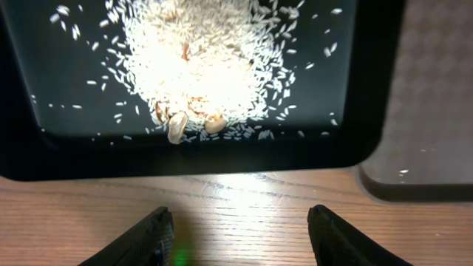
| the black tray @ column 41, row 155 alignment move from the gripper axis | 6 inches left, then 1 inch down. |
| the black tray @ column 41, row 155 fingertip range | 7 inches. |
